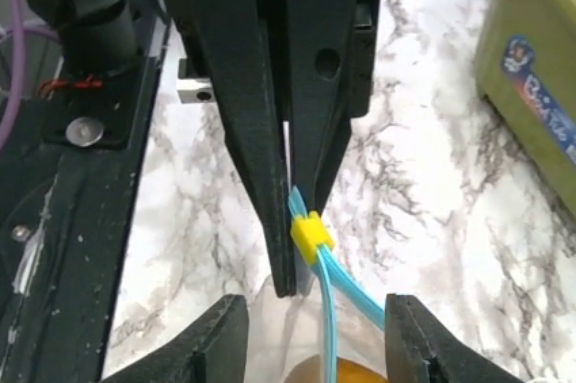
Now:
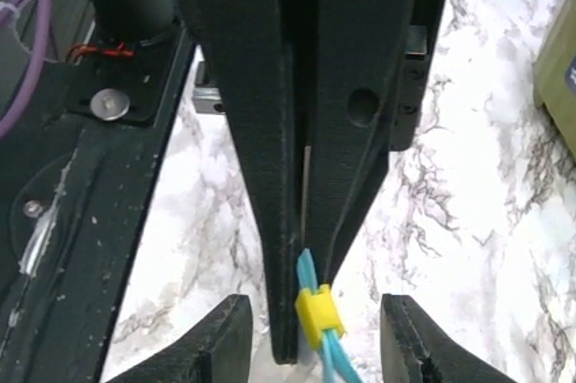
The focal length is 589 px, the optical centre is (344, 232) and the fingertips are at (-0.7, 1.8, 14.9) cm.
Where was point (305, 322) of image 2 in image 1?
[300, 243]
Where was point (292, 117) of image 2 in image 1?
[271, 80]
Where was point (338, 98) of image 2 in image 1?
[307, 58]
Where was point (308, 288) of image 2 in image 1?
[300, 215]
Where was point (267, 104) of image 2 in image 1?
[250, 69]
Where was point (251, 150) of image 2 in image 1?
[240, 110]
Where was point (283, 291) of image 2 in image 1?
[278, 228]
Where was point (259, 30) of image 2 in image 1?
[240, 8]
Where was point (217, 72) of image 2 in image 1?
[208, 46]
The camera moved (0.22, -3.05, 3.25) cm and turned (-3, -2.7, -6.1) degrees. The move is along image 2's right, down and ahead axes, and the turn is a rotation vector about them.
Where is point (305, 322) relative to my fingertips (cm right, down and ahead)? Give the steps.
Same point in image 1: (300, 243)
Lens distortion: small
Without the rotation = (300, 243) rotated by (3, 2.7, 6.1) degrees = (328, 209)
Parallax in y = 209 - 322 = -113 px
Pixels from centre = 209 - 232 = -23 px
Depth = (focal length · move down - pixels from centre · move ahead) / parallax = (589 · (-3.05) - (-23) · 3.25) / (-113) = (-1796.45 - (-74.75)) / (-113) = -1721.7 / (-113) = 15.2 cm
Right of the camera = (x - centre x) · depth / focal length = (305 - 344) · 15.2 / 589 = -1.0 cm
Down from the camera = (y - centre y) · depth / focal length = (322 - 232) · 15.2 / 589 = 2.3 cm
From the fingertips = (right, down, depth) - fingertips = (-1.0, 2.3, 15.2) - (-0.7, 1.8, 14.9) = (-0.3, 0.5, 0.3) cm
Between the fingers? yes
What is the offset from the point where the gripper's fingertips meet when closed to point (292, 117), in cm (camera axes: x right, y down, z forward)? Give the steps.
Same point in image 1: (271, 80)
Lens distortion: small
Without the rotation = (271, 80) rotated by (3, 2.7, 6.1) degrees = (316, 42)
Parallax in y = 42 - 117 = -75 px
Pixels from centre = 42 - 232 = -190 px
Depth = (focal length · move down - pixels from centre · move ahead) / parallax = (589 · (-3.05) - (-190) · 3.25) / (-75) = (-1796.45 - (-617.5)) / (-75) = -1178.95 / (-75) = 15.7 cm
Right of the camera = (x - centre x) · depth / focal length = (292 - 344) · 15.7 / 589 = -1.4 cm
Down from the camera = (y - centre y) · depth / focal length = (117 - 232) · 15.7 / 589 = -3.1 cm
From the fingertips = (right, down, depth) - fingertips = (-1.4, -3.1, 15.7) - (-0.7, 1.8, 14.9) = (-0.7, -4.9, 0.8) cm
Between the fingers? no
